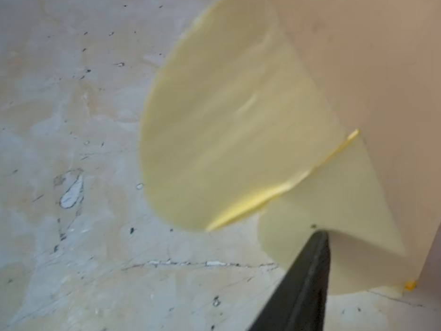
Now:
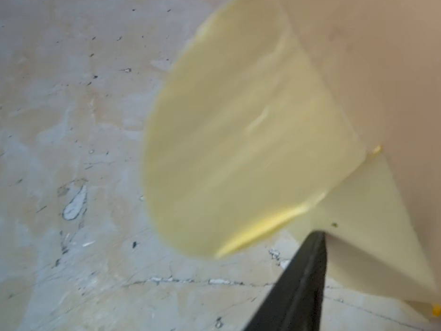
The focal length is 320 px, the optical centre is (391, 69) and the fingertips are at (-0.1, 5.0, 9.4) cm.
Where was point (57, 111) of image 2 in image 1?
[51, 104]
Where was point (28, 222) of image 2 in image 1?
[25, 211]
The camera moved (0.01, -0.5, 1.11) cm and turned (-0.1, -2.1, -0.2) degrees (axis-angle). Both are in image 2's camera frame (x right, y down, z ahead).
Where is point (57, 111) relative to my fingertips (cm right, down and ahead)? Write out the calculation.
Same point in image 1: (51, 104)
Lens distortion: small
Corrected for the turn = (51, 104) rotated by (0.1, 2.1, 0.2) degrees = (75, 101)
Disparity in x = 75 − 57 = 18 px
Pixels from centre = 75 − 391 = -316 px
Depth = (focal length × move right − pixels from centre × move ahead) ÷ disparity = (320 × 0.01 − (-316) × 1.11) ÷ 18 = (3.2 − (-350.76)) ÷ 18 = 353.96 ÷ 18 = 19.7 cm
Right of the camera ≈ -20.7 cm
Down from the camera ≈ 2.4 cm
From the fingertips = (right, down, depth) − fingertips = (-20.7, 2.4, 19.7) − (-0.1, 5.0, 9.4) = (-20.6, -2.6, 10.3) cm
Between the fingers? no
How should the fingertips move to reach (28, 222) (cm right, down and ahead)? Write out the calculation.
Same point in image 1: (25, 211)
Lens distortion: small
Corrected for the turn = (25, 211) rotated by (0.1, 2.1, 0.2) degrees = (51, 204)
Disparity in x = 51 − 28 = 23 px
Pixels from centre = 51 − 391 = -340 px
Depth = (focal length × move right − pixels from centre × move ahead) ÷ disparity = (320 × 0.01 − (-340) × 1.11) ÷ 23 = (3.2 − (-377.4)) ÷ 23 = 380.6 ÷ 23 = 16.5 cm
Right of the camera ≈ -18.9 cm
Down from the camera ≈ 7.4 cm
From the fingertips = (right, down, depth) − fingertips = (-18.9, 7.4, 16.5) − (-0.1, 5.0, 9.4) = (-18.8, 2.4, 7.1) cm
Between the fingers? no
